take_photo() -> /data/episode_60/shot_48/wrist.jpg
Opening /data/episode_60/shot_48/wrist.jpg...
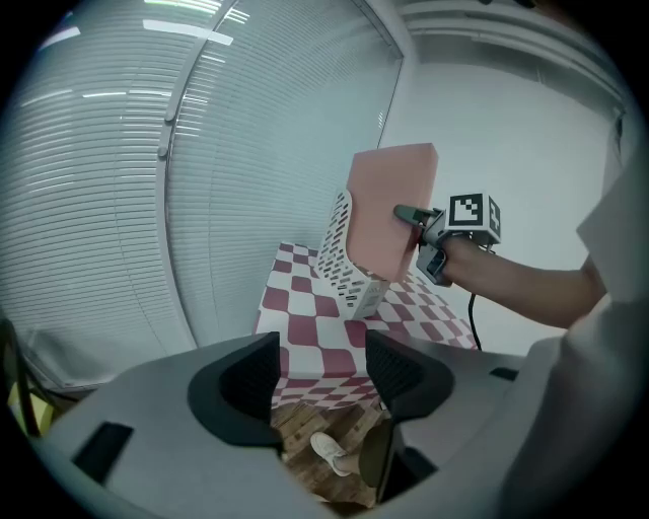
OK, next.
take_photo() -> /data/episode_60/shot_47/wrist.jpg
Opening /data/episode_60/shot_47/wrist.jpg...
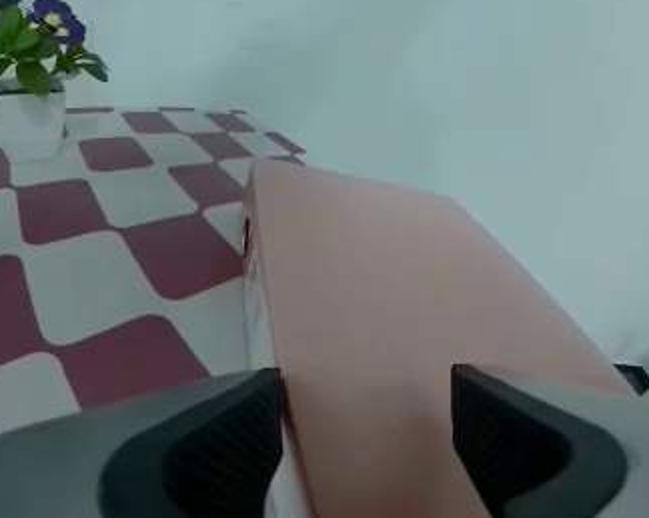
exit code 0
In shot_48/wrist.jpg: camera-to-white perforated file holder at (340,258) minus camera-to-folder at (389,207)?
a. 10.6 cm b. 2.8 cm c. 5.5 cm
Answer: a. 10.6 cm
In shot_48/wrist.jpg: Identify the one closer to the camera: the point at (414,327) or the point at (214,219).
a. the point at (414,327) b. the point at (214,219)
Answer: a. the point at (414,327)
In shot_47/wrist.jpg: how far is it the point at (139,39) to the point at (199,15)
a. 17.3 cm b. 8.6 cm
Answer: a. 17.3 cm
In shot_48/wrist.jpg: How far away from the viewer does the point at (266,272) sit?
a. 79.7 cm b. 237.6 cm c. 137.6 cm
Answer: a. 79.7 cm
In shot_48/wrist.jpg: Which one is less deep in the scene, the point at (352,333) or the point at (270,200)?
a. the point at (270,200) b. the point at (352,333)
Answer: b. the point at (352,333)
